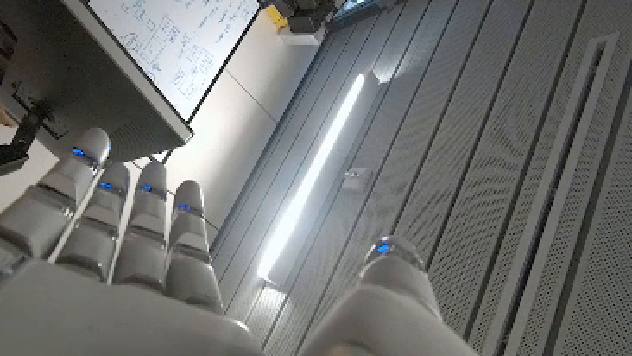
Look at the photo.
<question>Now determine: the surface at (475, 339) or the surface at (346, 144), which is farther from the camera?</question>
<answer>The farther one is the surface at (346, 144).</answer>
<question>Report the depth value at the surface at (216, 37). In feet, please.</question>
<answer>Around 7 feet.</answer>
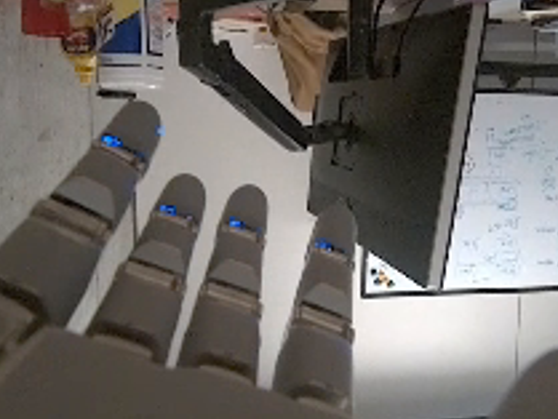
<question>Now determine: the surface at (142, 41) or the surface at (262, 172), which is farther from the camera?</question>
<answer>The farther one is the surface at (262, 172).</answer>
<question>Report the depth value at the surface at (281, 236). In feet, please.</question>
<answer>Around 8 feet.</answer>
